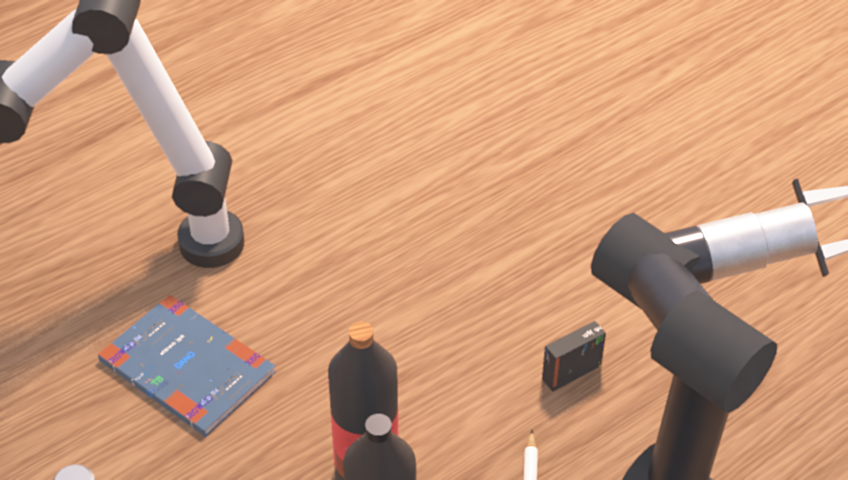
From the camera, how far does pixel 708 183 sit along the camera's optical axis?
2488 mm

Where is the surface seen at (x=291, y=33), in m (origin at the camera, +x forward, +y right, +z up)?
(2.737, -0.236, 0.367)

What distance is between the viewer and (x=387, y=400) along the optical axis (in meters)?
1.93

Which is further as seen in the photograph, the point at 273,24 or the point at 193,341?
the point at 273,24

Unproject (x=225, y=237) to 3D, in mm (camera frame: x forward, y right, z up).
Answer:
(2356, -304, 4)

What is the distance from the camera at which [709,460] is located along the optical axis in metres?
1.82

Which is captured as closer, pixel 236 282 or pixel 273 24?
pixel 236 282

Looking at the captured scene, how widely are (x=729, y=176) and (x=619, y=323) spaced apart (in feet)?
1.22

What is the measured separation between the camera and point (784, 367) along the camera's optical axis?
2.23m

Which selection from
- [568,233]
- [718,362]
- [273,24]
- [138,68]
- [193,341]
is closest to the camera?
[718,362]

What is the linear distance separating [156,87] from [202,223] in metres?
0.27

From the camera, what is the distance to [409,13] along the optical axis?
277.6 cm

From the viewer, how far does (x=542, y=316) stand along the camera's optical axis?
2298 millimetres

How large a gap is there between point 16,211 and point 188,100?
359mm

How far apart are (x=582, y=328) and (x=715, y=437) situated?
42.6 centimetres

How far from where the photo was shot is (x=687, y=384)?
67.70 inches

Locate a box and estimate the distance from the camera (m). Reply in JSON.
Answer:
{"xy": [573, 356], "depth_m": 2.169}

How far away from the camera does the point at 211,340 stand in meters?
2.25
